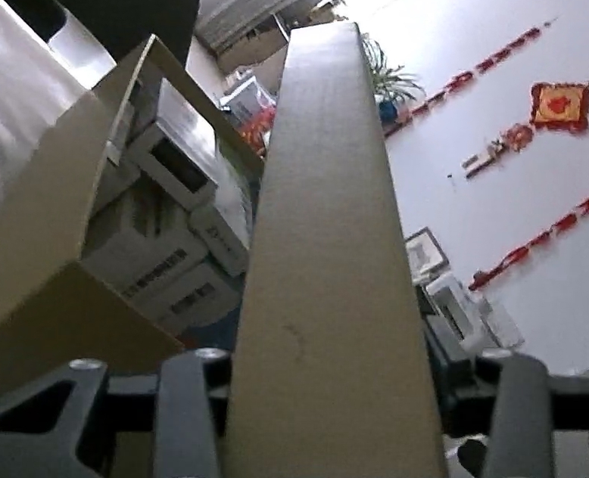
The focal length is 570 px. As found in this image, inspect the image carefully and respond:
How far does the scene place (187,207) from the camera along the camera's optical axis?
0.341 metres

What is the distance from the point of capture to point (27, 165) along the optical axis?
34.1cm

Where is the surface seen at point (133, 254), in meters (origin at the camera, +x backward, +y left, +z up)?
(-0.324, 0.095, -0.010)

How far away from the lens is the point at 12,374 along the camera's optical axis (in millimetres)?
195

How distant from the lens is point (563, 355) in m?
2.151

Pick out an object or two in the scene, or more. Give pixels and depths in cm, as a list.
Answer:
- open brown cardboard box (47, 222): 22.2 cm

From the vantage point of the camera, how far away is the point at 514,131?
2.962 meters

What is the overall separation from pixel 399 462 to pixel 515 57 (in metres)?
3.683

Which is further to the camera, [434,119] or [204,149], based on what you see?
[434,119]

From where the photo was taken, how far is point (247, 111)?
3.894m

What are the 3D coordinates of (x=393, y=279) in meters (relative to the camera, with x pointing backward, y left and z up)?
(-0.117, -0.020, -0.009)

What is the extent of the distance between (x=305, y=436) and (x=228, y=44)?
4.944 metres

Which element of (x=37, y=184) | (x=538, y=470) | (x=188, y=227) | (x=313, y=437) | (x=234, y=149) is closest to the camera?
(x=538, y=470)

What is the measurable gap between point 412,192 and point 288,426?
3140mm

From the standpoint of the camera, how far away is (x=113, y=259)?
321mm

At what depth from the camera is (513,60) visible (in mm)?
3279

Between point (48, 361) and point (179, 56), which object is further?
point (179, 56)

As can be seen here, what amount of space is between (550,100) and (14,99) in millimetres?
3130
